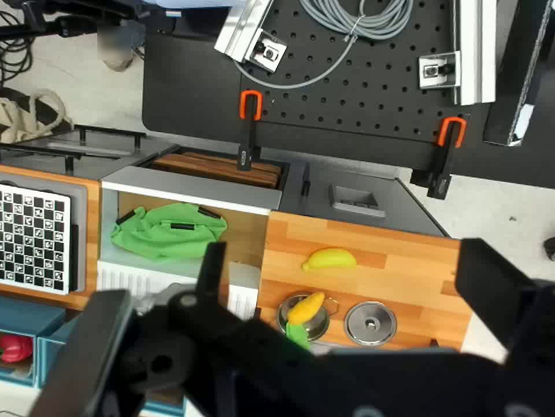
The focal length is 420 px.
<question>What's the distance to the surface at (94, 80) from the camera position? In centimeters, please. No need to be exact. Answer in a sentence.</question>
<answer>Its depth is about 132 centimeters.</answer>
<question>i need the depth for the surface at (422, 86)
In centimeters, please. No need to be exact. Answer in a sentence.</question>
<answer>I'd estimate 54 centimeters.</answer>
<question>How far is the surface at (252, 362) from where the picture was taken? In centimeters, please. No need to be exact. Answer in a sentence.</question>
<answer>It's 8 centimeters away.</answer>
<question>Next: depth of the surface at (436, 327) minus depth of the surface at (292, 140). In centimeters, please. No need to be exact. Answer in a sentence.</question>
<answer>That's about 18 centimeters.</answer>
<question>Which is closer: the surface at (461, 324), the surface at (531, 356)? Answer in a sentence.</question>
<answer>That's the surface at (531, 356).</answer>
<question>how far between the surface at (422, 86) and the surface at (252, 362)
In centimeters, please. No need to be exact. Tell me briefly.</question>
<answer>Approximately 53 centimeters.</answer>
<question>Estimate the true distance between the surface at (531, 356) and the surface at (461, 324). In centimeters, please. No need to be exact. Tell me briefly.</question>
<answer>Close to 76 centimeters.</answer>
